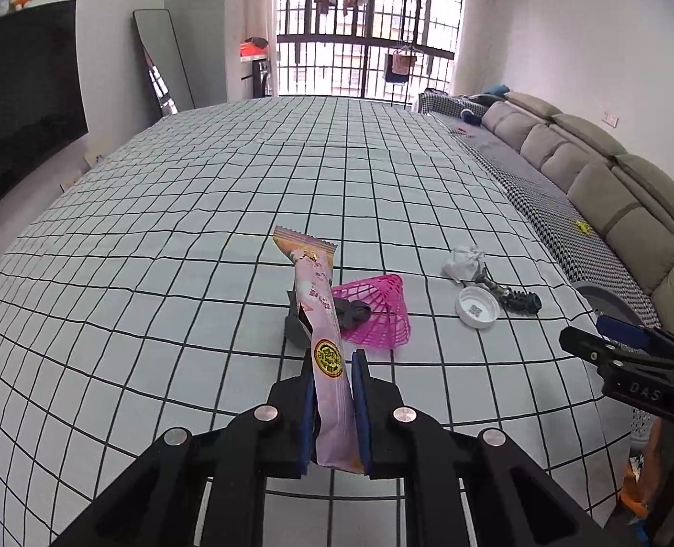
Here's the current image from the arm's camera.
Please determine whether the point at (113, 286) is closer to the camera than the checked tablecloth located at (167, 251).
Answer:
yep
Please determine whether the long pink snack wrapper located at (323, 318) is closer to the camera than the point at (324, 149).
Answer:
yep
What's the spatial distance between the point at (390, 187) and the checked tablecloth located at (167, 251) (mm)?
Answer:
I get 301 mm.
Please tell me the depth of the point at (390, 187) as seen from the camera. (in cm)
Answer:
Its depth is about 40.1 cm.
